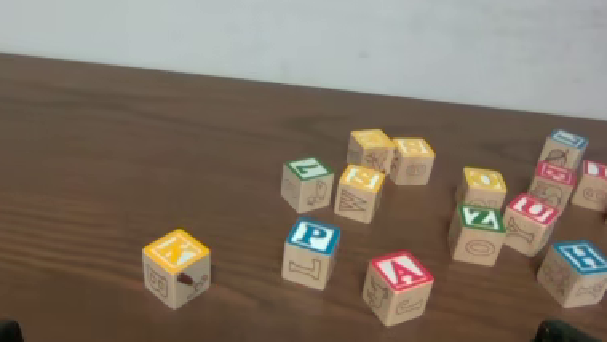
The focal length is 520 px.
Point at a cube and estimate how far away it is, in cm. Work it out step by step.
Position in the image: (577, 272)
Opposite edges: (550, 251), (601, 296)
Apparent span = √((601 − 550)² + (296 − 251)²) = 68 px
Physical span ≈ 4.3 cm
Distance = focal length × physical span ÷ apparent span = 520 × 4.3 ÷ 68 = 32.9 cm
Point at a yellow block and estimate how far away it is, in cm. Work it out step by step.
Position in the image: (176, 251)
Opposite edges: (157, 262), (195, 239)
Apparent span = √((195 − 157)² + (262 − 239)²) = 44 px
Physical span ≈ 2.8 cm
Distance = focal length × physical span ÷ apparent span = 520 × 2.8 ÷ 44 = 33.1 cm
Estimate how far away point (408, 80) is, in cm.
60.3
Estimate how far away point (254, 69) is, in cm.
61.7
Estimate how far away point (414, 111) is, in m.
0.583
